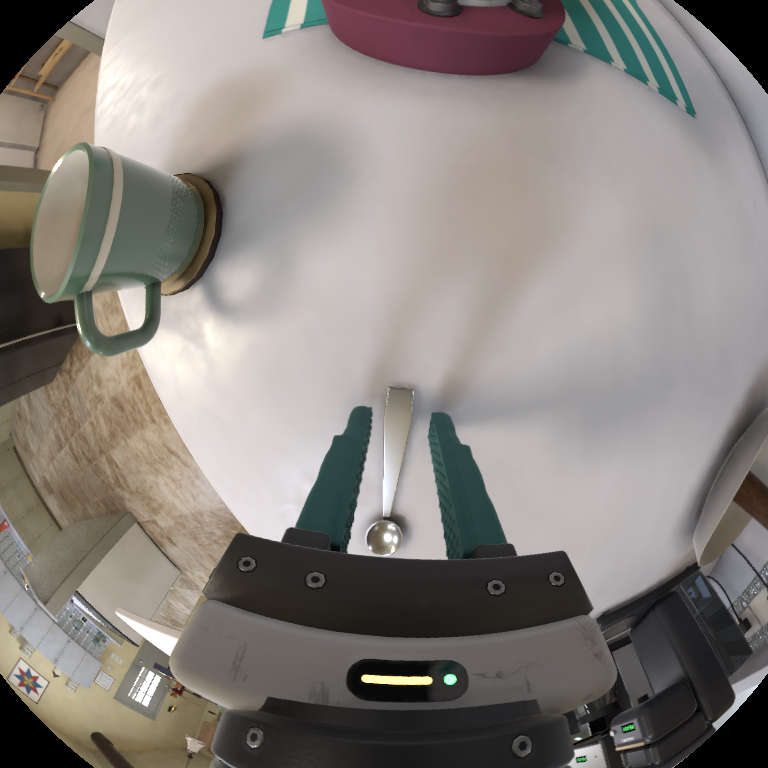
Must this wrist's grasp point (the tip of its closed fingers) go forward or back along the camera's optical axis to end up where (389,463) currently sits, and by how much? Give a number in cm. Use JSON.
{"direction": "forward", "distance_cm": 2.3}

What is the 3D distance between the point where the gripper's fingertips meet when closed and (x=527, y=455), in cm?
10.0

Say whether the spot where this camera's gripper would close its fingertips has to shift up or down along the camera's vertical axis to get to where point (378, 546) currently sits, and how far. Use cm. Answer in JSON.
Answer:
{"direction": "down", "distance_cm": 11.3}

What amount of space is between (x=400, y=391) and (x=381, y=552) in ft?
0.469

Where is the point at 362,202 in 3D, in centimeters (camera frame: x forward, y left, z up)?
(14.3, 1.2, 10.4)

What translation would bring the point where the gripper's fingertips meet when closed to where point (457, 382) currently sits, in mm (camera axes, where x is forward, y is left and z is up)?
(7, -35, 23)

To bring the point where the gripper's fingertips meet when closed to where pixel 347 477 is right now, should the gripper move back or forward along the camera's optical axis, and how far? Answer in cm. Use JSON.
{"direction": "back", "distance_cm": 6.7}

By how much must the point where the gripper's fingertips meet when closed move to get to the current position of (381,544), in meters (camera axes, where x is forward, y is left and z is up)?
(0.049, 0.012, -0.111)

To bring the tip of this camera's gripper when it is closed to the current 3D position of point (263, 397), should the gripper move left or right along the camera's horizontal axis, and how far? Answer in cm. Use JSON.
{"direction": "left", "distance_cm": 9.1}

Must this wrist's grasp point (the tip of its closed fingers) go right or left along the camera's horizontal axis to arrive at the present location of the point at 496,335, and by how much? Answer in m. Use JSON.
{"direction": "right", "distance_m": 0.057}

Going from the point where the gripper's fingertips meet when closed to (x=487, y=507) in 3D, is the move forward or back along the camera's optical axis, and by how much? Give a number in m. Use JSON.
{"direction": "back", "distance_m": 0.081}

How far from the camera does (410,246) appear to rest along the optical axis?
0.150 metres

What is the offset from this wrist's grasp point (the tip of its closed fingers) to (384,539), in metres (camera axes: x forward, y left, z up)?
(0.048, 0.009, -0.105)

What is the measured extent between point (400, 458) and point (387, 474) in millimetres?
16

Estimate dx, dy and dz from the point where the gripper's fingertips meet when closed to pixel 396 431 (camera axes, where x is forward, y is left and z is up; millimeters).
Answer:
(15, 2, -8)

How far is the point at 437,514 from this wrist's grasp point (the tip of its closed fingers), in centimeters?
9.4

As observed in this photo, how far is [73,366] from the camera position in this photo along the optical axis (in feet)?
3.998

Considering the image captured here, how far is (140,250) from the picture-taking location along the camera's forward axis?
3.83 inches

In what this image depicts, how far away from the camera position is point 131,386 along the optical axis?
1220mm
